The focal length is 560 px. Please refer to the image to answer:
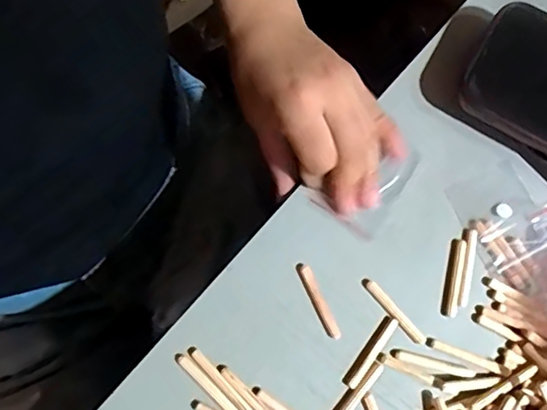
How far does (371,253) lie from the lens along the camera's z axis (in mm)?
359

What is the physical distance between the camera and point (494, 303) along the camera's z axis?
35.1 cm

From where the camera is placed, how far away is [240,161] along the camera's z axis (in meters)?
0.59

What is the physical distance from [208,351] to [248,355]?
0.03 m

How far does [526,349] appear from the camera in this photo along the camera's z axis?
0.34 meters

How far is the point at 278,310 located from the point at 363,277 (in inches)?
2.28

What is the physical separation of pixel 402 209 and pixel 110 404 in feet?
0.73

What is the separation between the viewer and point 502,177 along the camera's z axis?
1.217 ft

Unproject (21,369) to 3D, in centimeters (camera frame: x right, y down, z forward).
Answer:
(-23.5, 15.3, 52.0)

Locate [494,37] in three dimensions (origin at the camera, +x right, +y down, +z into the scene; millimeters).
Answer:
(141, -107, 355)

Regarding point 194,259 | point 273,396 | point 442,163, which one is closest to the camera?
point 273,396

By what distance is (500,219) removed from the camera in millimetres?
362

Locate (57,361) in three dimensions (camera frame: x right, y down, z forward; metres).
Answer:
(-0.202, 0.146, 0.520)

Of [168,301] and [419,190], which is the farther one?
[168,301]

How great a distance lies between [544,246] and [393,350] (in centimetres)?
11.7

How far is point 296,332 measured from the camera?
349 mm

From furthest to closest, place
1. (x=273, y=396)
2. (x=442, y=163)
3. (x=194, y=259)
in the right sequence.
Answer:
1. (x=194, y=259)
2. (x=442, y=163)
3. (x=273, y=396)

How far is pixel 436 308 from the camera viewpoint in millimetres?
352

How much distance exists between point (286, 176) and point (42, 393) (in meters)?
0.33

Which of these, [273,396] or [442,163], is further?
[442,163]

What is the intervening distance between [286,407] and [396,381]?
0.07 meters

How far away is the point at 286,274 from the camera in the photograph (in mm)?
355
